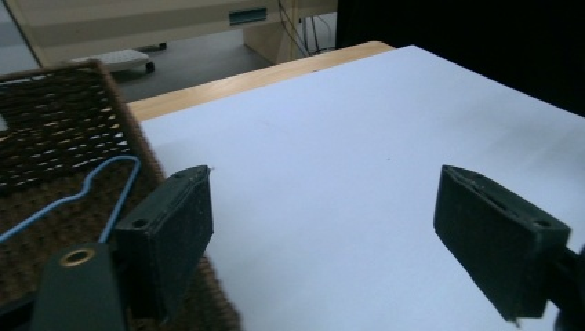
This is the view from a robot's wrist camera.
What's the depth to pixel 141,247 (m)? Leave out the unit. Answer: 0.062
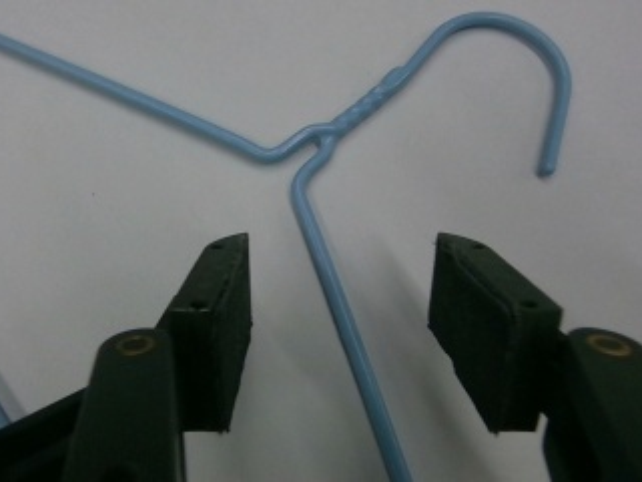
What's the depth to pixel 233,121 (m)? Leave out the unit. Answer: 0.131
